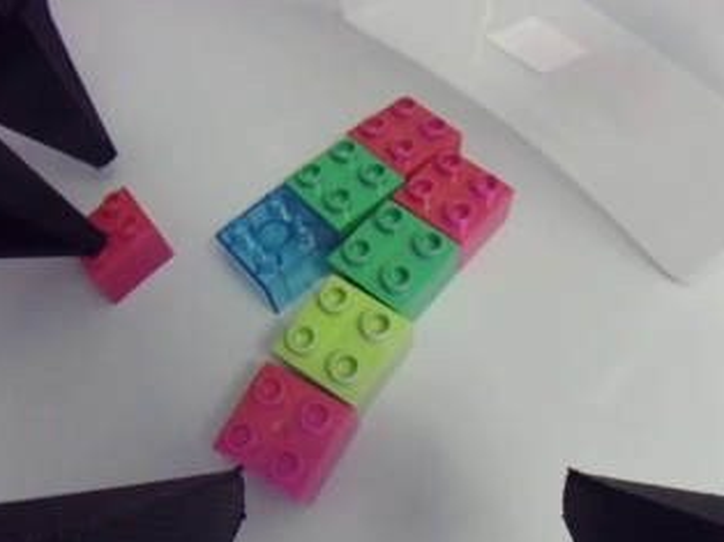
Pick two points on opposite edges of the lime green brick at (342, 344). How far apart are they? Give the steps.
Real size ≈ 3.1 cm
Edge pixels: (318, 381), (374, 300)
Size in the image = √((374 − 318)² + (381 − 300)²) = 98 px
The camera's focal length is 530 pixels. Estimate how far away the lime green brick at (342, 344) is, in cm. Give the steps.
Depth = focal length × real size / size in the image = 530 × 3.1 / 98 = 16.8 cm
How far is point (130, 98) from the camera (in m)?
0.226
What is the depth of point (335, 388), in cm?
15.2
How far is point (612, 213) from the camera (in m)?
0.198
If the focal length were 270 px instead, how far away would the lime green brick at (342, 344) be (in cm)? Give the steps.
Depth = focal length × real size / size in the image = 270 × 3.1 / 98 = 8.5 cm
